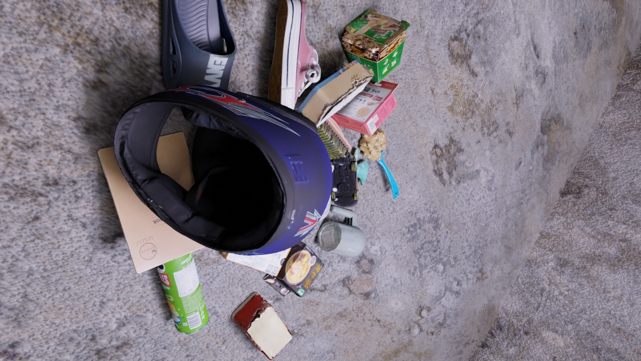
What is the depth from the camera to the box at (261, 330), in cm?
110.0
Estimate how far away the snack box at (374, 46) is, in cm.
100.9
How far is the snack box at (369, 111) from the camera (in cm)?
104.1
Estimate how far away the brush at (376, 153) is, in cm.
122.4
